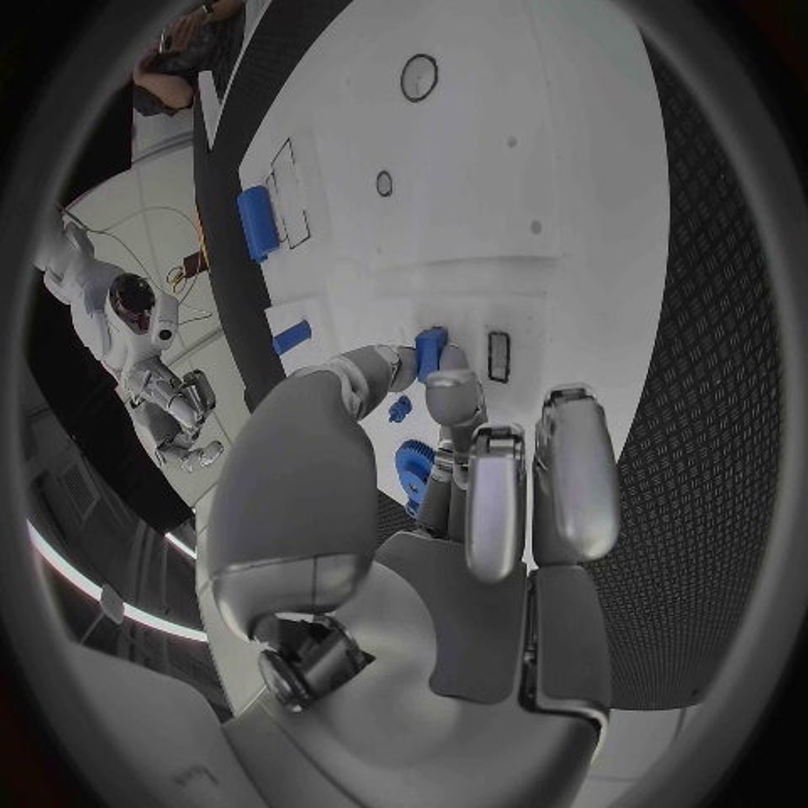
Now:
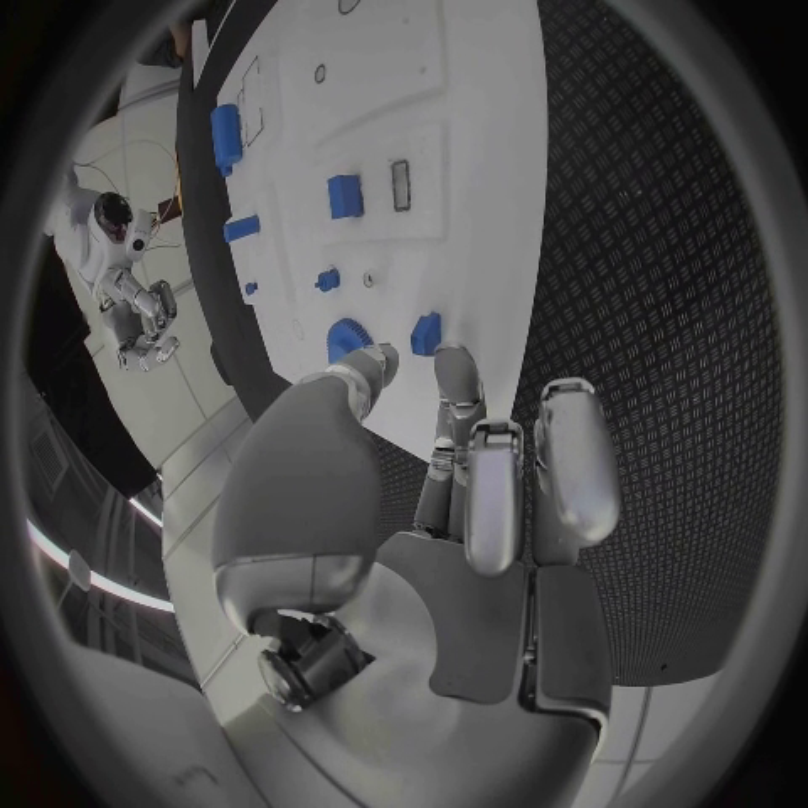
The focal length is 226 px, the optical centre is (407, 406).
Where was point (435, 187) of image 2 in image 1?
[538, 370]
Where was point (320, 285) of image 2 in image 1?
[393, 417]
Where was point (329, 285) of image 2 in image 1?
[401, 416]
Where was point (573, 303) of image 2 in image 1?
[643, 465]
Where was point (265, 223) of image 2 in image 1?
[316, 329]
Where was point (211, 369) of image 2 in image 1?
[244, 414]
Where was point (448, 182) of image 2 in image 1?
[549, 361]
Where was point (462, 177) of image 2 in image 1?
[564, 359]
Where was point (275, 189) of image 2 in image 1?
[326, 297]
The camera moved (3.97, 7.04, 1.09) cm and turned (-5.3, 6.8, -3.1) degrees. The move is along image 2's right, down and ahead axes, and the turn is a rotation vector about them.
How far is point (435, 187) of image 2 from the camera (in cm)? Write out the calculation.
Match in image 1: (538, 370)
Lens distortion: too large to triangulate
Depth ≈ 9.7 cm
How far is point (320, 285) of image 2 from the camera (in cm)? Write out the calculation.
Match in image 1: (393, 417)
Lens distortion: too large to triangulate
Depth ≈ 16.8 cm
